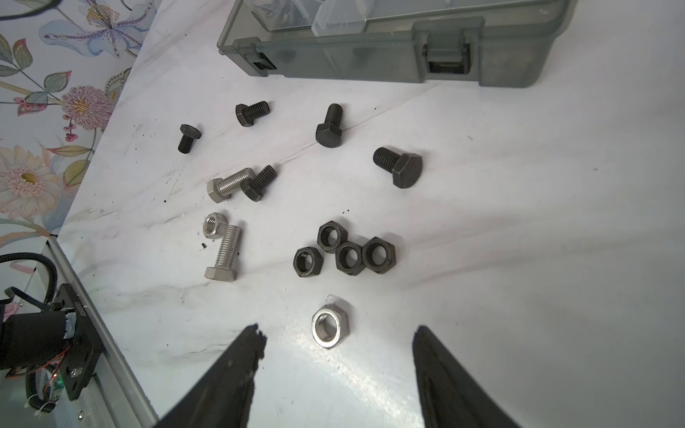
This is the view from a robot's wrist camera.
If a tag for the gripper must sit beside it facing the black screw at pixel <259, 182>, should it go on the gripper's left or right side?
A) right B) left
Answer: B) left
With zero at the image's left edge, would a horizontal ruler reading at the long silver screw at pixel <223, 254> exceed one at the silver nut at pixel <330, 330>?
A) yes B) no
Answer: B) no
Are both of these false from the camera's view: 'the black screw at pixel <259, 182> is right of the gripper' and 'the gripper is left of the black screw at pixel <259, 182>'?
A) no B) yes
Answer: B) yes
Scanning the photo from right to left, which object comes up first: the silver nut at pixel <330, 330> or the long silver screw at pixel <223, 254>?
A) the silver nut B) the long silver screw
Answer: A) the silver nut
